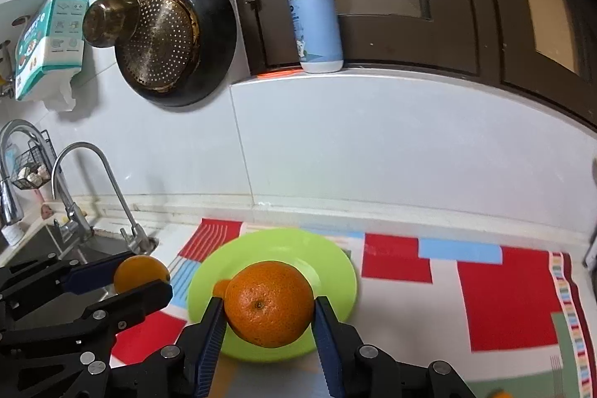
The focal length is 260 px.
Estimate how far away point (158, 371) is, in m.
0.06
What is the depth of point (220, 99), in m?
0.33
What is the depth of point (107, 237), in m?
0.54
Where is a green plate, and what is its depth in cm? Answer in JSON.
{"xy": [323, 256], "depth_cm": 34.4}
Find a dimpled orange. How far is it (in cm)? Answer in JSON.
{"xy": [269, 304], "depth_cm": 9.9}
